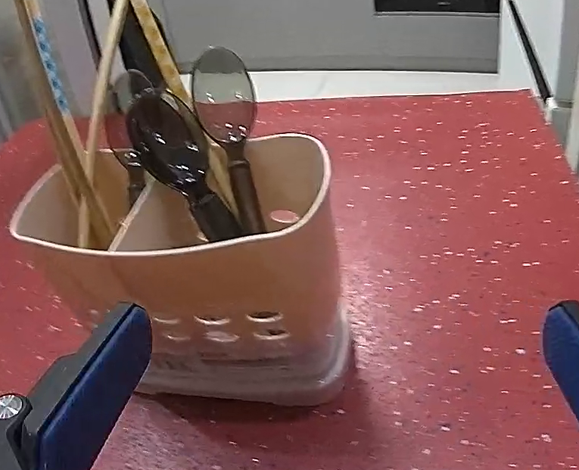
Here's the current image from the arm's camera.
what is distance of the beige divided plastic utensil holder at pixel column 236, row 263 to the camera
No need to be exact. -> The camera is 0.18 m from the beige divided plastic utensil holder at pixel column 236, row 263.
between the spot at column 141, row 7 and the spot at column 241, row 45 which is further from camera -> The spot at column 241, row 45 is farther.
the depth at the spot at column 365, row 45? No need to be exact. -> 1.85 m.
